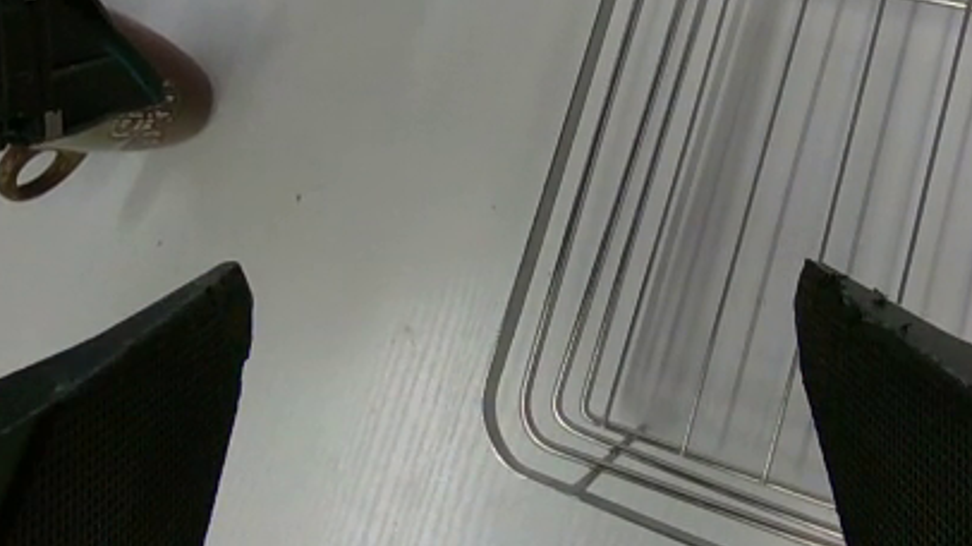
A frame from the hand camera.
Prompt: tcp to the dish rack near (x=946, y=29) along the approach axis, how far
(Unit: cm) Tell me briefly.
Response: Looks like 20.5 centimeters.

Prompt: How big is the sideways gap from the hand to the dish rack, and which way in cm? Answer in a sentence.
Response: It's 17.6 centimeters to the right.

